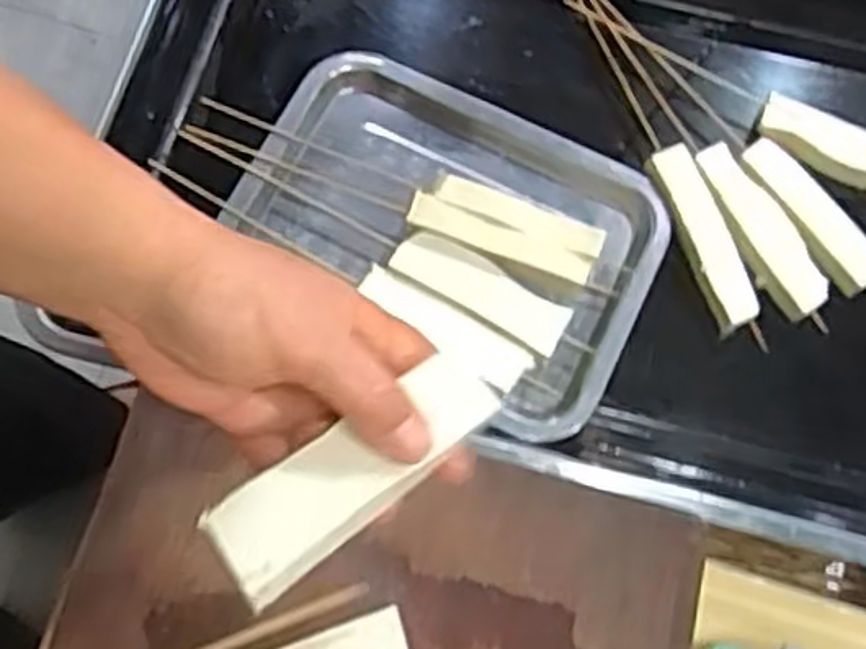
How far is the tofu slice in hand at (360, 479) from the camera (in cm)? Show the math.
Opposite edges: (226, 569), (473, 372)
Actual size ~ 11.8 cm
Apparent size = sqrt((473 - 226)**2 + (569 - 372)**2) = 316 px
Focal length ~ 1040 px
Distance = focal length * actual size / apparent size = 1040 * 11.8 / 316 = 38.8 cm
